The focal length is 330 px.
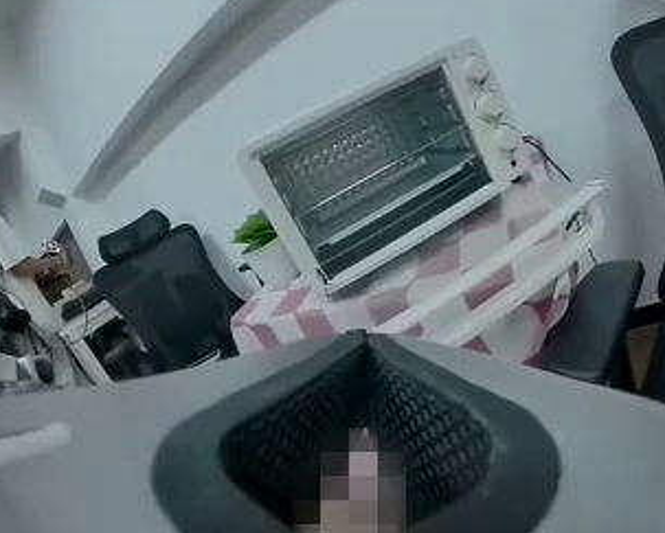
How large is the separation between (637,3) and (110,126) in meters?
2.084

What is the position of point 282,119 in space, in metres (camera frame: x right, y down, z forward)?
(-0.181, -0.491, 1.047)

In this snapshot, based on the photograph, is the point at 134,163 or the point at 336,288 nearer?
the point at 336,288

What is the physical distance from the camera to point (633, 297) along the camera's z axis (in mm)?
306

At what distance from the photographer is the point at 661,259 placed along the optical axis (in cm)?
68.6

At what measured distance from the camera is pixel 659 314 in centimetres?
79.3

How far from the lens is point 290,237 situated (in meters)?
0.479

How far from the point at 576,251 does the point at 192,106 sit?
142.6cm

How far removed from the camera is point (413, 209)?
50.6 cm

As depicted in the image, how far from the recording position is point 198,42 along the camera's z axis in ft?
3.065

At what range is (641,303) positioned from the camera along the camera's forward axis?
780 mm

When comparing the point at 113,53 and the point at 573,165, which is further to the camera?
the point at 113,53

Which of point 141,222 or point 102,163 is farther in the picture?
point 102,163

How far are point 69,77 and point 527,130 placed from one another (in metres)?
2.327

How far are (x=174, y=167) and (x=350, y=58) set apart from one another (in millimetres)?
1074

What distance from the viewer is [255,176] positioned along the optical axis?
1.442ft

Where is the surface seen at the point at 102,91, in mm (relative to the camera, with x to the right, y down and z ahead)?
(-1173, -791, 1327)

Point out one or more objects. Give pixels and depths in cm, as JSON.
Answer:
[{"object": "white toaster oven", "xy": [378, 161], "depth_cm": 66.3}]
